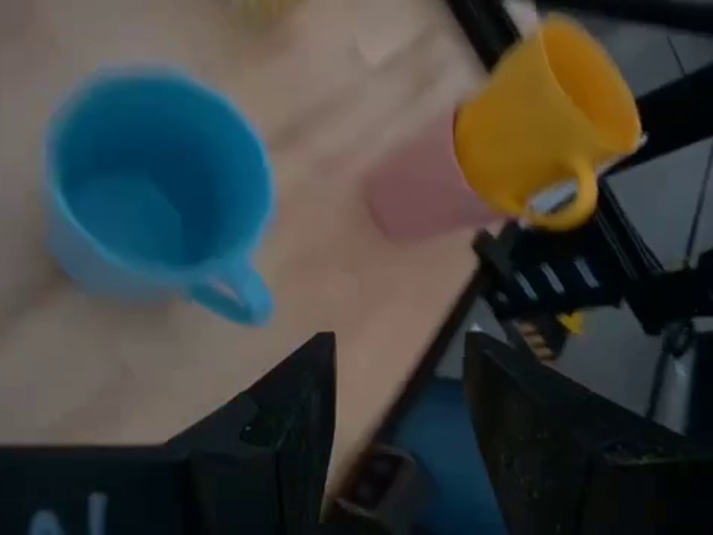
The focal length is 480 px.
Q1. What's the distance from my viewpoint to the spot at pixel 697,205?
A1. 288.8 centimetres

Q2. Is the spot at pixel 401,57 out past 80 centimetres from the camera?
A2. No

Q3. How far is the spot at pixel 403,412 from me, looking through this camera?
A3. 36.9 centimetres

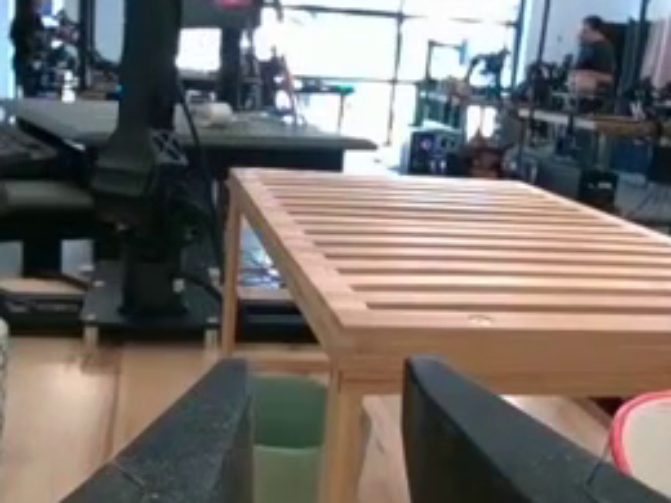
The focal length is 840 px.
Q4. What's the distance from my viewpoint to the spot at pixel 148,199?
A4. 73.5 centimetres

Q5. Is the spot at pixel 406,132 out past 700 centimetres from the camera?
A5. No

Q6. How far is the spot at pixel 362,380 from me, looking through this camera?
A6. 31.9 centimetres

